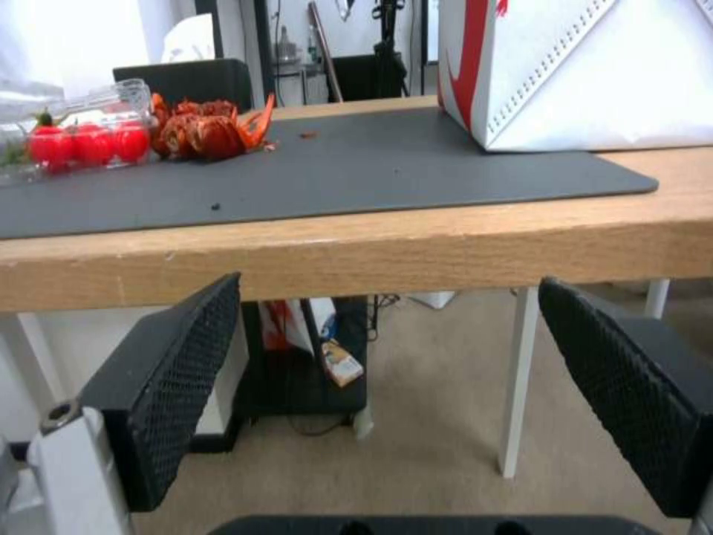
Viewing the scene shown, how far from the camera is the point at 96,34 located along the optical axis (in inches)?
28.80

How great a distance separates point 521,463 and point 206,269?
1074 millimetres

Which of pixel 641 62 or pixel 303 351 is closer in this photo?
pixel 641 62

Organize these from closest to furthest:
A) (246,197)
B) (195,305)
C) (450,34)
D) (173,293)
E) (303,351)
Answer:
(195,305) < (173,293) < (246,197) < (450,34) < (303,351)

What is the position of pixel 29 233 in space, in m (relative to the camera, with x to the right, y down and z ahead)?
(-0.191, -0.016, 0.208)

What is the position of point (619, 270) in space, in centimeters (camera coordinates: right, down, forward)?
(12.4, 0.0, 17.0)

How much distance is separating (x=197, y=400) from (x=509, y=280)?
140 millimetres

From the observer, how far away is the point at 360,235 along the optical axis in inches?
6.88

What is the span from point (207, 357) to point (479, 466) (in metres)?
1.068

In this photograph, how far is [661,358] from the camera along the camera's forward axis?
79 mm

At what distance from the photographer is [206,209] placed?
0.222 metres

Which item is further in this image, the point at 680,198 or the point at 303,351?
the point at 303,351

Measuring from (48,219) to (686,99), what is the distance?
443 millimetres

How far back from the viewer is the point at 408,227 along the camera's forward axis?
177 millimetres

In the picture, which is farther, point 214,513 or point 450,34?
point 214,513

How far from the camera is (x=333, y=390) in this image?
3.771 ft

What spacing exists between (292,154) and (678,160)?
29.8 cm

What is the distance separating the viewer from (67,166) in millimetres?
327

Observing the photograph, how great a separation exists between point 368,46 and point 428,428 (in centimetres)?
218.7

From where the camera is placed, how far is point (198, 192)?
0.837 ft

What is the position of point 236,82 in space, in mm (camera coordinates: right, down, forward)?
(-239, -277, 705)

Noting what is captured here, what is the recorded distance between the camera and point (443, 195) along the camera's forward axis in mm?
211

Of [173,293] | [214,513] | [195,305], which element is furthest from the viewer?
[214,513]
